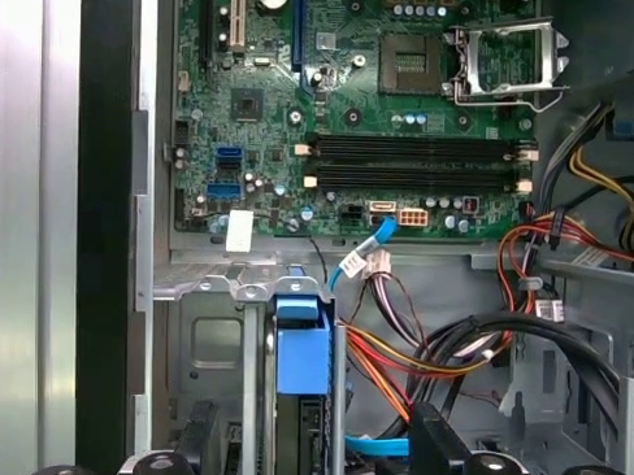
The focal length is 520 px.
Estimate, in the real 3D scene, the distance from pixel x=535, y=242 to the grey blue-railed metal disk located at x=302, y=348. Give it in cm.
20.7cm
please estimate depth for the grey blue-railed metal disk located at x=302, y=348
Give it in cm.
20.9cm
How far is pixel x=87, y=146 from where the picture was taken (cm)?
18.1cm
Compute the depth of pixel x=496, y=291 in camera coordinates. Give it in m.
0.370m
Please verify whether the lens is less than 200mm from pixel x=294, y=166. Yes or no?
no
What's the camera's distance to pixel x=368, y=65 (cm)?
34.4cm
